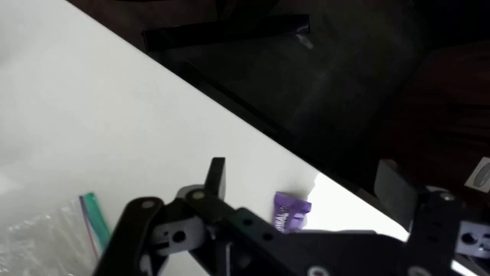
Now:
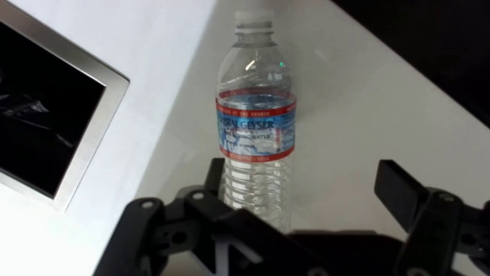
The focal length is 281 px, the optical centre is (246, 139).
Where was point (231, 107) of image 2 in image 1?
out of view
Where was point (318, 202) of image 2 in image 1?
[37, 153]
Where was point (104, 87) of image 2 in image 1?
out of view
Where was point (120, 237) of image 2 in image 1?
on the gripper
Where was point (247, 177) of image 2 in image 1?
out of view
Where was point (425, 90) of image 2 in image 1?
[109, 39]
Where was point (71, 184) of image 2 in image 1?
out of view
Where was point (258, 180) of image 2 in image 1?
out of view
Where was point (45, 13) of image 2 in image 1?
out of view
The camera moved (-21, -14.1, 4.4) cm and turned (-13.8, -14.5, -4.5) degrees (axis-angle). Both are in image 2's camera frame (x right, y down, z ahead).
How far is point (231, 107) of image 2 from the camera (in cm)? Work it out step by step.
Match in image 1: out of view, so can't triangulate
Depth by eye ≈ 19.8 cm
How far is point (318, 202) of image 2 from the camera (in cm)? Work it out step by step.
Match in image 1: (37, 153)
Lens distortion: small
Corrected for the turn = (37, 153) rotated by (13.8, 14.5, 4.5) degrees = (131, 75)
Disparity in x = 131 − 318 = -187 px
Pixels from centre = 131 − 246 = -115 px
Depth = (focal length × move right − pixels from centre × move ahead) / disparity = (281 × (-21) − (-115) × 4.4) / (-187) = (-5901 − (-506)) / (-187) = -5395 / (-187) = 28.9 cm
